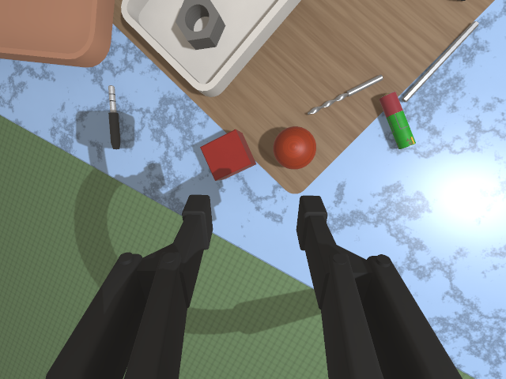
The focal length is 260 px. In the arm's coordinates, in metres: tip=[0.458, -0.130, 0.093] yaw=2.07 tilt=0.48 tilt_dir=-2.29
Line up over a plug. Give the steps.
Plug: at (114, 120)
Where the gripper would land: (278, 190)
Error right in the picture ≈ -0.182 m
Error up in the picture ≈ 0.075 m
Picture right, in the arm's axes = (cos(yaw), sin(yaw)) = (cos(2.07), sin(2.07)) = (-0.479, 0.878)
Picture up, in the arm's axes = (-sin(yaw), cos(yaw)) = (-0.878, -0.479)
Move = error right × picture right + error up × picture up = -0.182 × (-0.479, 0.878) + 0.075 × (-0.878, -0.479) = (0.021, -0.196) m
New position = tip + move = (0.458, -0.130) + (0.021, -0.196) = (0.479, -0.326) m
Length of the move = √(0.021² + (-0.196)²) = 0.197 m
Already lined up (within 0.02 m)? 0.197 ≥ 0.02, so no
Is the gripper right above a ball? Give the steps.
Ball: at (294, 148)
Where the gripper would land: (278, 190)
Error right in the picture ≈ 0.017 m
Error up in the picture ≈ 0.041 m
Picture right, in the arm's axes = (cos(yaw), sin(yaw)) = (cos(2.07), sin(2.07)) = (-0.479, 0.878)
Picture up, in the arm's axes = (-sin(yaw), cos(yaw)) = (-0.878, -0.479)
Move = error right × picture right + error up × picture up = 0.017 × (-0.479, 0.878) + 0.041 × (-0.878, -0.479) = (-0.044, -0.005) m
New position = tip + move = (0.458, -0.130) + (-0.044, -0.005) = (0.414, -0.135) m
Length of the move = √((-0.044)² + (-0.005)²) = 0.044 m
Lined up (within 0.02 m)? 0.044 ≥ 0.02, so no
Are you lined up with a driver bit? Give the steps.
Driver bit: at (440, 61)
Where the gripper would land: (278, 190)
Error right in the picture ≈ 0.142 m
Error up in the picture ≈ 0.118 m
Picture right, in the arm's axes = (cos(yaw), sin(yaw)) = (cos(2.07), sin(2.07)) = (-0.479, 0.878)
Picture up, in the arm's axes = (-sin(yaw), cos(yaw)) = (-0.878, -0.479)
Move = error right × picture right + error up × picture up = 0.142 × (-0.479, 0.878) + 0.118 × (-0.878, -0.479) = (-0.172, 0.068) m
New position = tip + move = (0.458, -0.130) + (-0.172, 0.068) = (0.286, -0.062) m
Length of the move = √((-0.172)² + 0.068²) = 0.185 m
Lined up (within 0.02 m)? 0.185 ≥ 0.02, so no
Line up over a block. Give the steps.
Block: at (228, 155)
Where the gripper would land: (278, 190)
Error right in the picture ≈ -0.044 m
Error up in the picture ≈ 0.036 m
Picture right, in the arm's axes = (cos(yaw), sin(yaw)) = (cos(2.07), sin(2.07)) = (-0.479, 0.878)
Picture up, in the arm's axes = (-sin(yaw), cos(yaw)) = (-0.878, -0.479)
Move = error right × picture right + error up × picture up = -0.044 × (-0.479, 0.878) + 0.036 × (-0.878, -0.479) = (-0.011, -0.056) m
New position = tip + move = (0.458, -0.130) + (-0.011, -0.056) = (0.447, -0.186) m
Length of the move = √((-0.011)² + (-0.056)²) = 0.057 m
Already lined up (within 0.02 m)? 0.057 ≥ 0.02, so no
